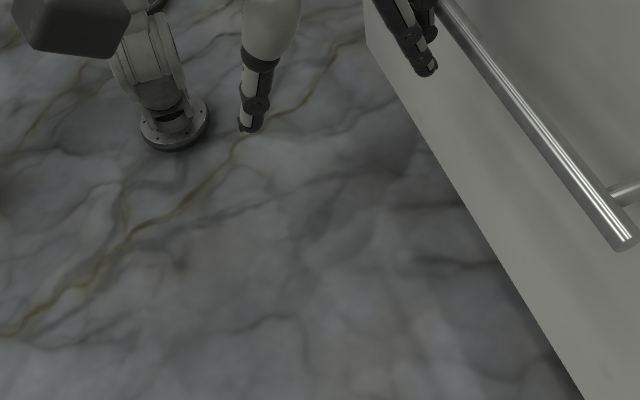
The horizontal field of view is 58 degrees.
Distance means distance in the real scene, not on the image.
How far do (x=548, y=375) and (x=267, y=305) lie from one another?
0.984 ft

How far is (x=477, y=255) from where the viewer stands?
652mm

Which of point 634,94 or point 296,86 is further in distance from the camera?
point 296,86

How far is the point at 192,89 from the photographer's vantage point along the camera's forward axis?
0.85 metres

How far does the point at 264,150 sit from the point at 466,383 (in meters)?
0.39

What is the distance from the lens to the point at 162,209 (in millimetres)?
743

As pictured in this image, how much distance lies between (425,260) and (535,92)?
35.5 cm

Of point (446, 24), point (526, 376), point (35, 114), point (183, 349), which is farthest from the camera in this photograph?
point (35, 114)

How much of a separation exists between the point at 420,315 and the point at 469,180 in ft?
0.66

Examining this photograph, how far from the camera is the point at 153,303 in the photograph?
67.2 cm

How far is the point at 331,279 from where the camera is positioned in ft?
2.16

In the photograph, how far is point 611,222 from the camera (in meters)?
0.22

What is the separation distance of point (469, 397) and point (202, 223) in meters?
0.37

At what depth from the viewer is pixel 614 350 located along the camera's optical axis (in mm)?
345

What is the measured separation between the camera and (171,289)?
679mm

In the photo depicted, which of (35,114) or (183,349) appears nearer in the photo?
(183,349)

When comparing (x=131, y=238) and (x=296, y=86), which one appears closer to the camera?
(x=131, y=238)

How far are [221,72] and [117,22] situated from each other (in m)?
0.72

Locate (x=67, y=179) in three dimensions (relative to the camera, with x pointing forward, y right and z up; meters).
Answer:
(0.792, -0.344, 0.028)

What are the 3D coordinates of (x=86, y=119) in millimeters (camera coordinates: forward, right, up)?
(850, -342, 118)

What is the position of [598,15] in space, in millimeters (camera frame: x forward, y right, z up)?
(251, 120, 80)

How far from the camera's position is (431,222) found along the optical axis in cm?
68.2

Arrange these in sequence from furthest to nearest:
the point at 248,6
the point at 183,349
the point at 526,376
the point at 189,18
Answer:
the point at 189,18
the point at 183,349
the point at 526,376
the point at 248,6
